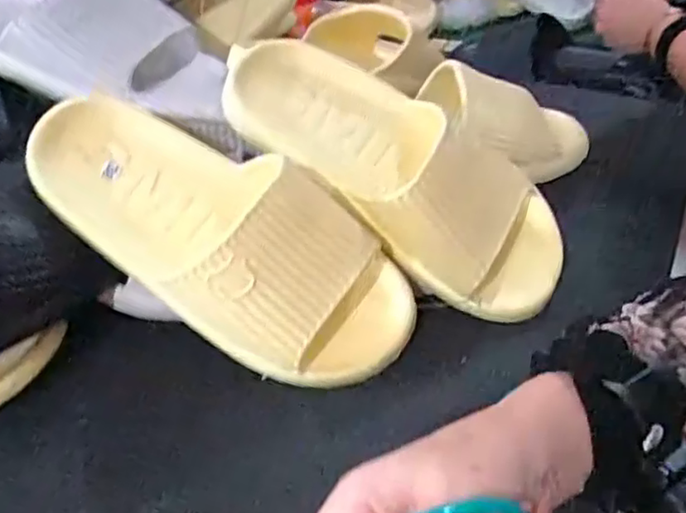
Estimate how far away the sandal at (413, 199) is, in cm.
41.9
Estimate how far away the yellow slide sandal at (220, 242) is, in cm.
38.0
